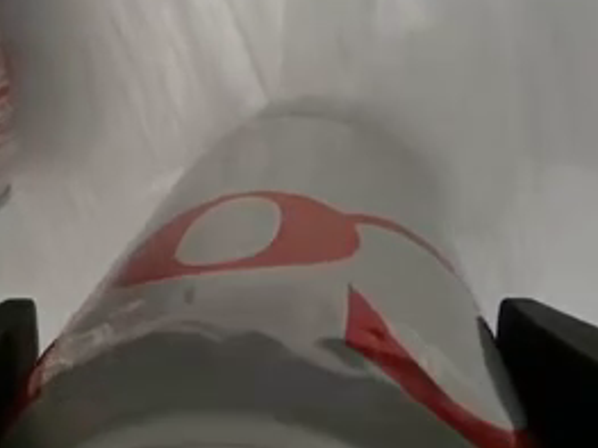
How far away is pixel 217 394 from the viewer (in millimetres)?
69

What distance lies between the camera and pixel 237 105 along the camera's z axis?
0.178 m

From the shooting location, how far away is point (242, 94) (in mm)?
177

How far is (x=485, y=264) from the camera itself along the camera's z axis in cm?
17.9

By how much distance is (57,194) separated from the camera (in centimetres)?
19.8

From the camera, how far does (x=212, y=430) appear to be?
65 mm

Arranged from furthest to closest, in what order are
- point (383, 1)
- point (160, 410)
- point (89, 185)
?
point (89, 185), point (383, 1), point (160, 410)

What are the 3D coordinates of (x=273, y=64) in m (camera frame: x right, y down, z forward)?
(-0.006, -0.037, 0.173)

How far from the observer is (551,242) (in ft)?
0.570

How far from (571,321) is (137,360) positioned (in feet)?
0.197

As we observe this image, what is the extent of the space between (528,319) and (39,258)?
149 millimetres

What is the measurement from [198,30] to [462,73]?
6.1cm

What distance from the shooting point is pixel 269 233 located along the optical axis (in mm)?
100

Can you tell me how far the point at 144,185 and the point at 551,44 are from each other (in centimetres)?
10.2

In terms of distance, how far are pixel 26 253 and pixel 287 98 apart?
9.2cm

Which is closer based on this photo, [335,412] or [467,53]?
[335,412]

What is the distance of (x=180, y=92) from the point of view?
0.180 meters

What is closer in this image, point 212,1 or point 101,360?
point 101,360

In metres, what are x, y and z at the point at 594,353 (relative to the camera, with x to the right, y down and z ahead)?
(0.033, 0.015, 0.091)

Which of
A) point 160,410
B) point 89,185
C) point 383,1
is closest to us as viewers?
point 160,410

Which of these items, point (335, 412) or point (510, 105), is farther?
point (510, 105)

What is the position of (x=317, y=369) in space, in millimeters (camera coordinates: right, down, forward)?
(1, 14, 72)
